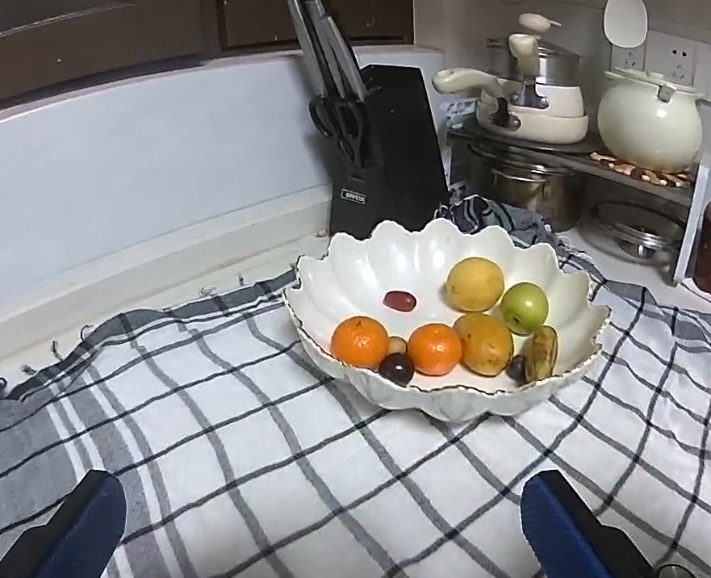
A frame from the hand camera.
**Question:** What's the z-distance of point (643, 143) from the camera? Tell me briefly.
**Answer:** 22.4 in from the camera.

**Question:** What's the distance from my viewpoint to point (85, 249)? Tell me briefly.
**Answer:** Roughly 19.8 in from the viewpoint.

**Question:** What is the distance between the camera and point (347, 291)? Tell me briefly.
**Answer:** 20.0 in.

